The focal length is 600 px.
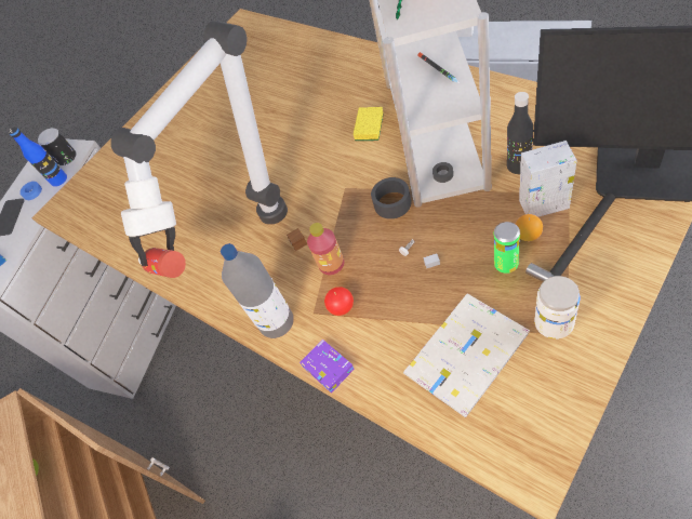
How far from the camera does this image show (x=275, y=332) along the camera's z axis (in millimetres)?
1382

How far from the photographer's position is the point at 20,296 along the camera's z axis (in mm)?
1844

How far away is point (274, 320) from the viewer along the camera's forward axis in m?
1.343

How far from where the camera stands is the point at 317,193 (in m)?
1.622

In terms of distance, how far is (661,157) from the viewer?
1392mm

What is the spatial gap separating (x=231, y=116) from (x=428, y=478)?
4.453ft

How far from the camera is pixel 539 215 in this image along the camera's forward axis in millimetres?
1426

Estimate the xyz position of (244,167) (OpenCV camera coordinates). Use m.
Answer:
(-0.292, -0.267, 1.734)

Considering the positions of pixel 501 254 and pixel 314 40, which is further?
pixel 314 40

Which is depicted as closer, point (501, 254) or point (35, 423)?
point (501, 254)

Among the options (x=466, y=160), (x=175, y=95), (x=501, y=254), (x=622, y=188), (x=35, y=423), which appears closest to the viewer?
(x=175, y=95)

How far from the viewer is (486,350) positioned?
1267 millimetres

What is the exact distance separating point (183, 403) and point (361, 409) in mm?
1330

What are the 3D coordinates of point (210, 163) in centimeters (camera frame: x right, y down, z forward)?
(-40.1, -28.3, 177.2)

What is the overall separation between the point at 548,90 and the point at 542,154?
13.6 centimetres

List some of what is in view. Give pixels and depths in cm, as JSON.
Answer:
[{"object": "box", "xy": [547, 178], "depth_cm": 131.9}, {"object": "bottle", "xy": [519, 133], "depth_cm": 139.7}, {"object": "book", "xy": [466, 354], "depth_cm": 127.2}]

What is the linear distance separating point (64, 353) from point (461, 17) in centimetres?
171.9

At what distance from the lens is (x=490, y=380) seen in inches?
48.47
